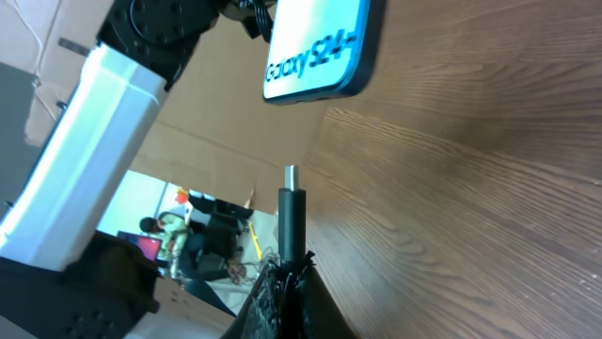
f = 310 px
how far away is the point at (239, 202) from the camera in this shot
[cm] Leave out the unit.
90.0
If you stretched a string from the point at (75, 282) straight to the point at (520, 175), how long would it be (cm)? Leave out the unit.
46.7
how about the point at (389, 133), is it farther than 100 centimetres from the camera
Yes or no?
no
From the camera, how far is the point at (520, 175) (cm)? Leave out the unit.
35.9
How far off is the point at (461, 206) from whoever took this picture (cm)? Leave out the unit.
41.5
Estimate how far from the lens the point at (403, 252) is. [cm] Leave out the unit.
47.7
